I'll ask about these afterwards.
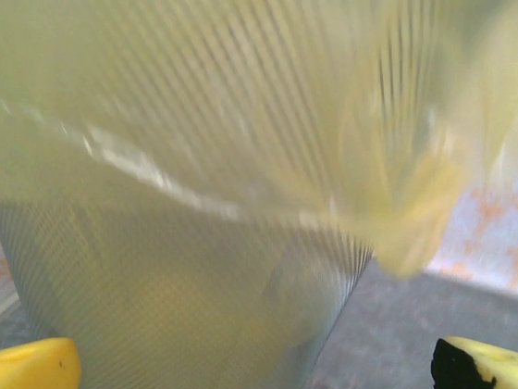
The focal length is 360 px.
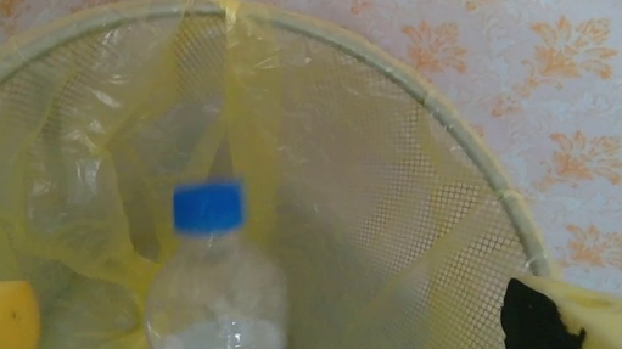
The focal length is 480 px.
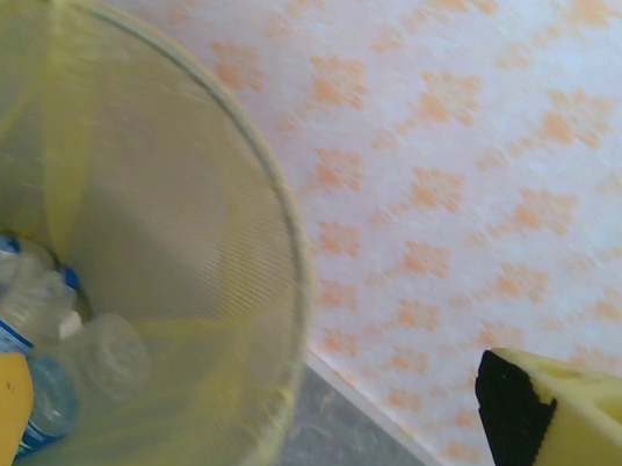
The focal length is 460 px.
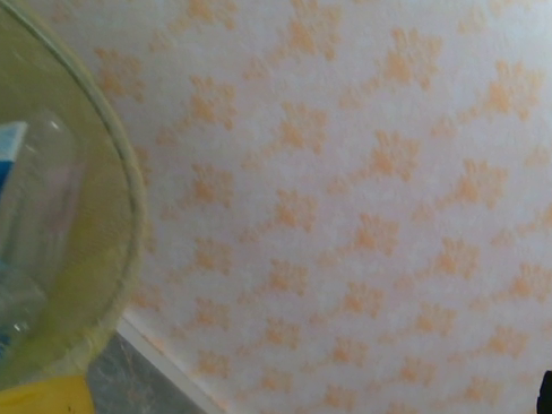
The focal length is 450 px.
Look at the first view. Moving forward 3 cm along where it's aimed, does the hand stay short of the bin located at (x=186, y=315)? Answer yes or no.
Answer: yes
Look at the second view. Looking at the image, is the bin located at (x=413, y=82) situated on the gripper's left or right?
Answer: From what I can see, right.
